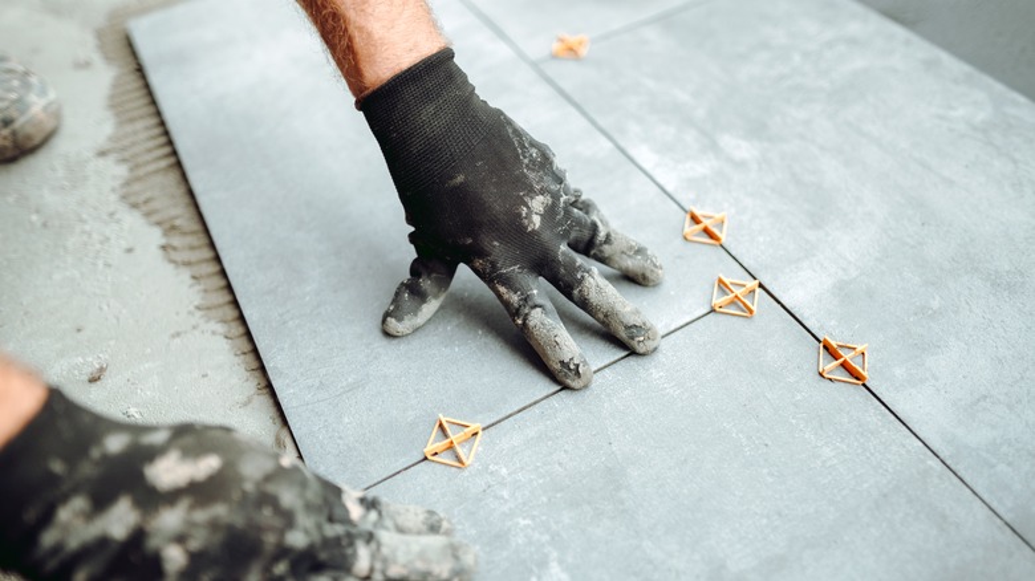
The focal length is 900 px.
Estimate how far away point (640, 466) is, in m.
0.528
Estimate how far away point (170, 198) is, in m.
0.732
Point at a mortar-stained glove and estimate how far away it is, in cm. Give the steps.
Pixel: (498, 216)
Opposite edges: (381, 86), (636, 352)
Size in the image = √((636 - 381)² + (352 - 86)²) = 368 px
Real size ≈ 23.0 cm
Distance = focal length · real size / size in the image = 900 · 23.0 / 368 = 56.2 cm
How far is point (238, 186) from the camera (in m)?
0.727
